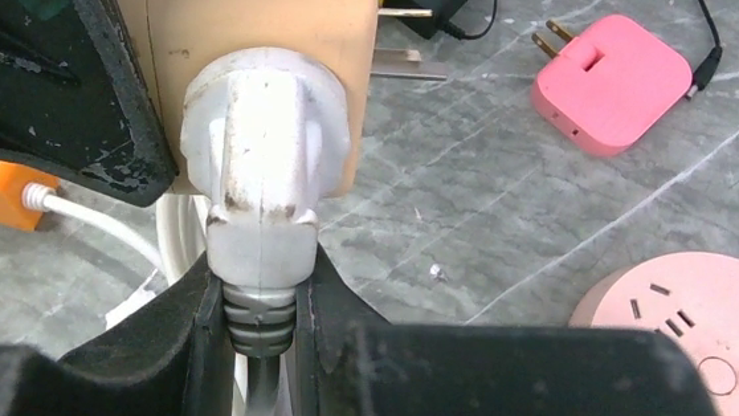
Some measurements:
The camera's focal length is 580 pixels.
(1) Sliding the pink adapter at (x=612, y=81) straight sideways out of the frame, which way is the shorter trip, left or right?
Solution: Right.
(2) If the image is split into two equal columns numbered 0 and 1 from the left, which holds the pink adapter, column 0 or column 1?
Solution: Column 1.
